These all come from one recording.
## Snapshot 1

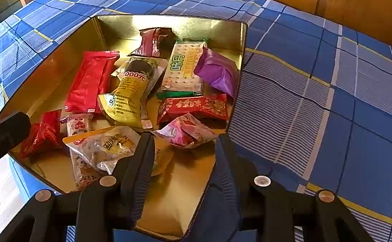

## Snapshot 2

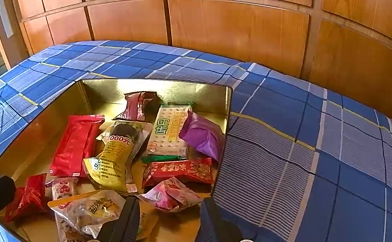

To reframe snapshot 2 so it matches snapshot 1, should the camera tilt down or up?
Down.

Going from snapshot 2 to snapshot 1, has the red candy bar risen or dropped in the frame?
Risen.

